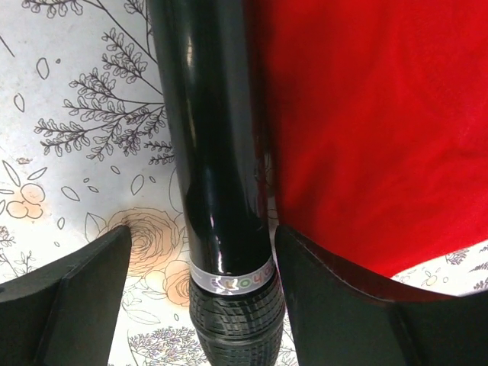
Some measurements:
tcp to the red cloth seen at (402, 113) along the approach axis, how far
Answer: 2.4 centimeters.
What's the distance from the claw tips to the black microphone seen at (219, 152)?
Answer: 5.4 centimeters.
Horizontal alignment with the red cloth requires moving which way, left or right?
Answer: Right.
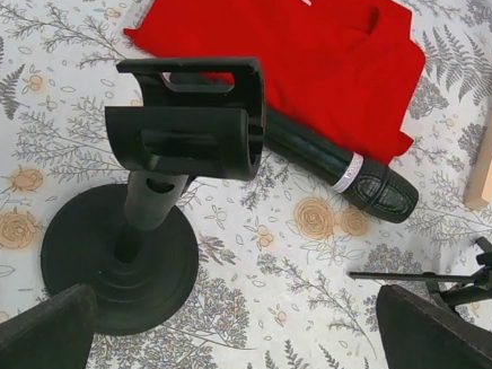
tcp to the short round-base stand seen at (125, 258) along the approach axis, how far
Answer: 11.9 centimeters.
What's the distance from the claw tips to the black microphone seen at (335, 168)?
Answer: 28.1 centimeters.
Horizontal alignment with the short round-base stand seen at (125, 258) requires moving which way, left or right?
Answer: Left.
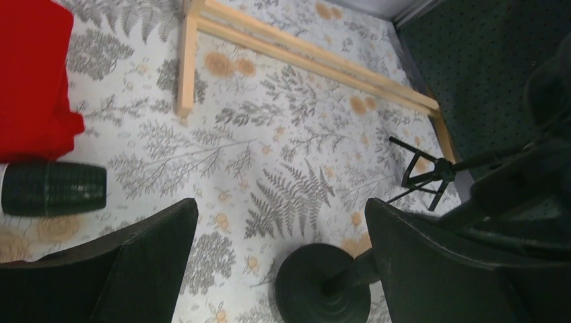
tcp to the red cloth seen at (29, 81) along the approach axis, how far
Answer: 11.3 centimeters.
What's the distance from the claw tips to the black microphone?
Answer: 17.9 centimeters.
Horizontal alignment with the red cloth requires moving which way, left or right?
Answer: Left.
